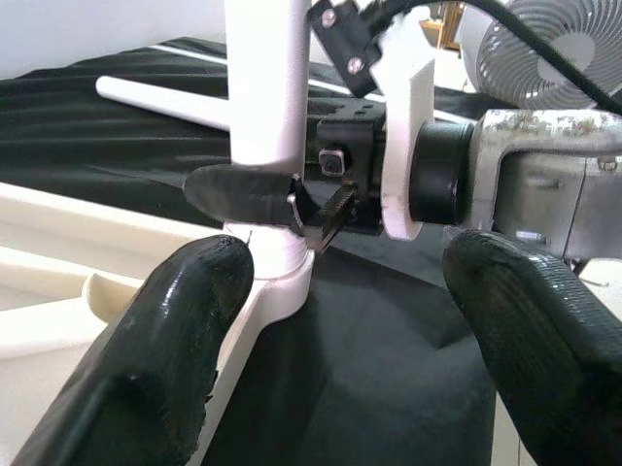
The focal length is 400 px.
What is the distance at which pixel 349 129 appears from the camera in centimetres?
16.8

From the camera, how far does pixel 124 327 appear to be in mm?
62

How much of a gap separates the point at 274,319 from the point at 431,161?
179mm

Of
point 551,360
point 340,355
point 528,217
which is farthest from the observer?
point 340,355

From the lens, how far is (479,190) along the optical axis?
152mm

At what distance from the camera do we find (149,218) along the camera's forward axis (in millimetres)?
279

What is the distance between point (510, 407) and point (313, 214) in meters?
0.117

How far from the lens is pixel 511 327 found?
2.81 inches

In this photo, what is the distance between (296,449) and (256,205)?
0.142 metres

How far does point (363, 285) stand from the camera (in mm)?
337

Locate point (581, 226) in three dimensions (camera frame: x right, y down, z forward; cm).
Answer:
(9.4, -0.3, 13.9)

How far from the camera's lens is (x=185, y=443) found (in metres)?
0.068

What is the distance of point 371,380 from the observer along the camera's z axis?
264 millimetres

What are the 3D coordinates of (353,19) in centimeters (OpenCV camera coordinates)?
(1.5, -8.4, 15.5)

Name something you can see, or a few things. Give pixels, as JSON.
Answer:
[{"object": "fan", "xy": [555, 49]}]

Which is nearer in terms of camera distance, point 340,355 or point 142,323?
point 142,323

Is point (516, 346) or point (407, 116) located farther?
point (407, 116)

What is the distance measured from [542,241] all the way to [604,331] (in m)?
0.099
